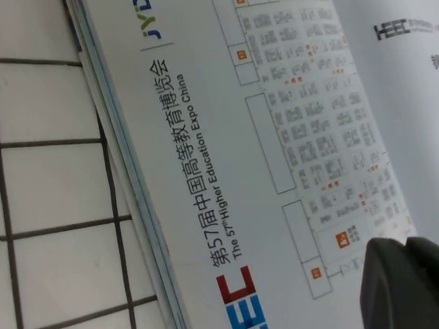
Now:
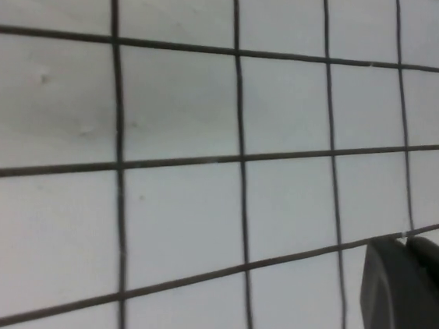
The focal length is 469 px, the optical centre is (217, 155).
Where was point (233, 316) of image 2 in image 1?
hidden
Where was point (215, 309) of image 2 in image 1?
hidden
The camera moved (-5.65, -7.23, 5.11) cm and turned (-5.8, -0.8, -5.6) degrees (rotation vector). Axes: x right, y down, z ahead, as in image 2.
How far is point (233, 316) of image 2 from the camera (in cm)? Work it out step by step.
In image 1: hidden, so can't triangulate
Depth ≈ 24.5 cm
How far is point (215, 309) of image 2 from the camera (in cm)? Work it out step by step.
In image 1: hidden, so can't triangulate
Depth ≈ 23.9 cm
